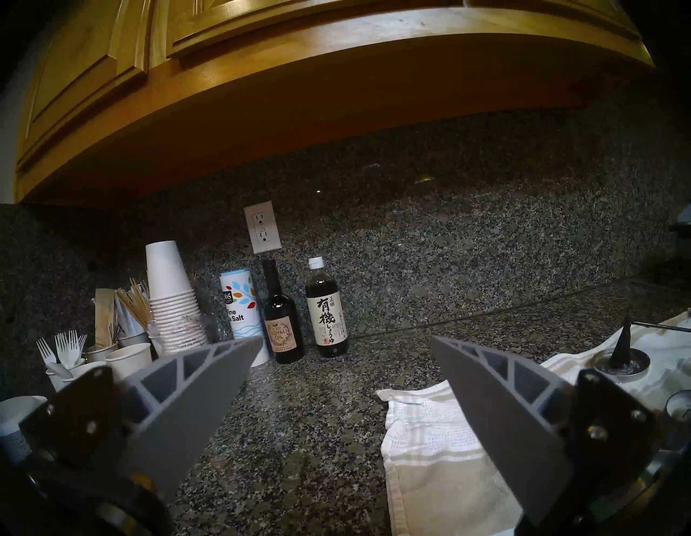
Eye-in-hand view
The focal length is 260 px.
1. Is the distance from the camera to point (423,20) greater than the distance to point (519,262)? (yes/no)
No.
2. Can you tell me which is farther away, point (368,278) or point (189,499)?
Point (368,278).
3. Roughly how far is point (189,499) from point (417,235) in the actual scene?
57.7 centimetres.
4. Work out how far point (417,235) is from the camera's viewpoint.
58.0 centimetres.
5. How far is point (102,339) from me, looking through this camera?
51.1 centimetres.
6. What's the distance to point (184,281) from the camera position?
49.6 centimetres.
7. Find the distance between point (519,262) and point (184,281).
72.5 centimetres.
